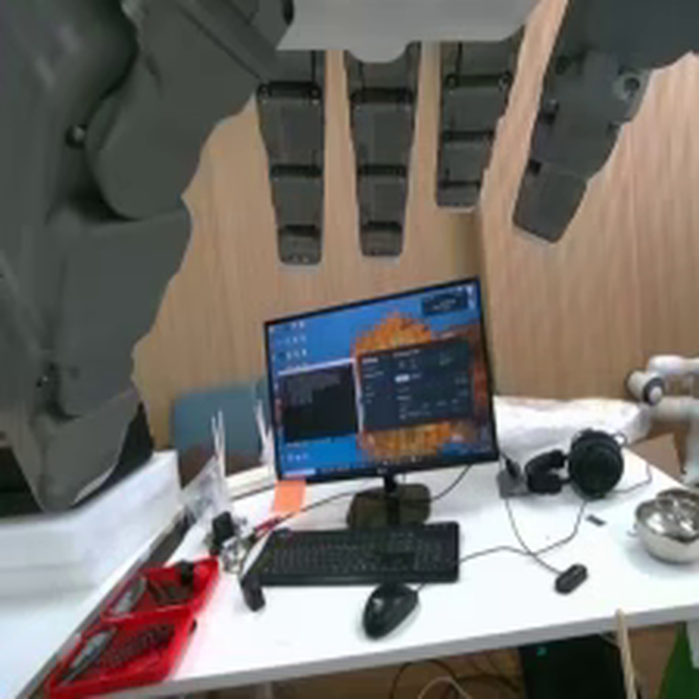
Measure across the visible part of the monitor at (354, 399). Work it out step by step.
Actual size ≈ 53.1 cm
Edge pixels: (272, 409), (486, 385)
Size in pixels = √((486 − 272)² + (409 − 385)²) = 215 px
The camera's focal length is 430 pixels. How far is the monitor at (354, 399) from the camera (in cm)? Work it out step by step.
Depth = focal length × actual size ÷ size in pixels = 430 × 53.1 ÷ 215 = 106.2 cm
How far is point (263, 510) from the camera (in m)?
1.219
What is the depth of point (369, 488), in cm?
118.2
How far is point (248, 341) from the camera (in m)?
2.831
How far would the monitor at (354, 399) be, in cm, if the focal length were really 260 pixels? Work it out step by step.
Depth = focal length × actual size ÷ size in pixels = 260 × 53.1 ÷ 215 = 64.2 cm
